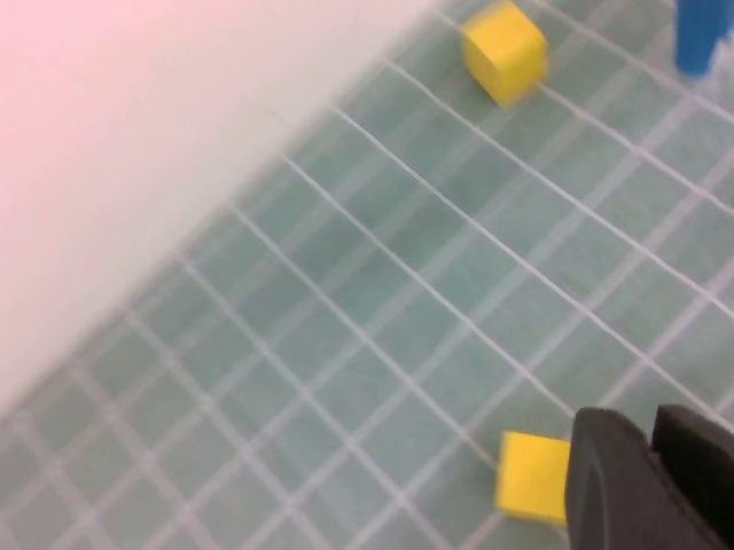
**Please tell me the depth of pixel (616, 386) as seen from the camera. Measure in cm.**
36.8 cm

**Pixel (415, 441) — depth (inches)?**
15.0 in

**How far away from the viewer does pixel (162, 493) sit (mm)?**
403 mm

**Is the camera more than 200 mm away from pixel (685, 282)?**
yes

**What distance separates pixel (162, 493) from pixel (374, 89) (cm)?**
29.3 cm

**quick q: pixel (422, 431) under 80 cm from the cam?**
yes

